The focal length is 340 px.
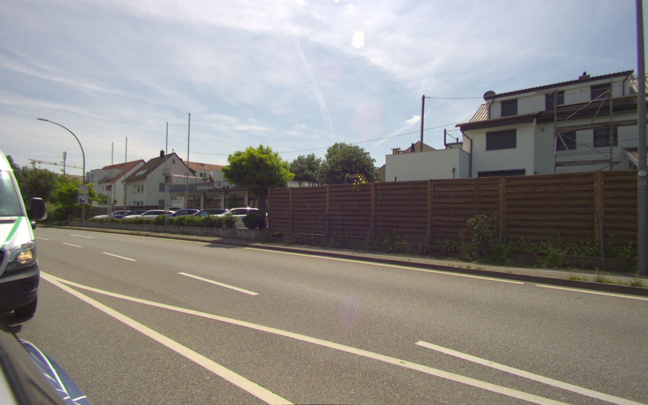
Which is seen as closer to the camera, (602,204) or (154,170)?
(602,204)

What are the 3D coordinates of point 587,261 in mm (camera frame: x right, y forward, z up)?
(5678, 7119, -1244)

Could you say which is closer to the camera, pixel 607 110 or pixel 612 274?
pixel 612 274

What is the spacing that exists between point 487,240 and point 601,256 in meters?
2.20

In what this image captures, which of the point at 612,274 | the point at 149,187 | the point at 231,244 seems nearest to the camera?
the point at 612,274

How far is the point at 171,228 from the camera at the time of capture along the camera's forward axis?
20263 mm

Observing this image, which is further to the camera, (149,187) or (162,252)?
(149,187)

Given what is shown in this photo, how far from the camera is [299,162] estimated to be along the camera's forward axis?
61319mm

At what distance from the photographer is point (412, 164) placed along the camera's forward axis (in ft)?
73.1

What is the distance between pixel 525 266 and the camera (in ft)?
24.2

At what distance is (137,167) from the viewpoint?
76.1 m

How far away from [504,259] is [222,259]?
24.6ft

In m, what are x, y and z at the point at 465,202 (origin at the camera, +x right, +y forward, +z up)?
(3.93, 9.02, -0.02)

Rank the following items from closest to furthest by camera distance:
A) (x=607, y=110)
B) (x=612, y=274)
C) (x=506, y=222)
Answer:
(x=612, y=274) < (x=506, y=222) < (x=607, y=110)

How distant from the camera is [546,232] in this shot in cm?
785

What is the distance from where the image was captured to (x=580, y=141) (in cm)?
2045

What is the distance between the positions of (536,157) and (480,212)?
15.8 meters

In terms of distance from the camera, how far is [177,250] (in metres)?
12.4

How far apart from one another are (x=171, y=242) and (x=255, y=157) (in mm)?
5813

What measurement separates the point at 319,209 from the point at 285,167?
5.11m

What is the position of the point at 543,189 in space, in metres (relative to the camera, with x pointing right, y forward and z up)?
(5.28, 7.91, 0.28)

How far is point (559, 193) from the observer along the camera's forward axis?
769 centimetres

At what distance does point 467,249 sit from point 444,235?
0.83m
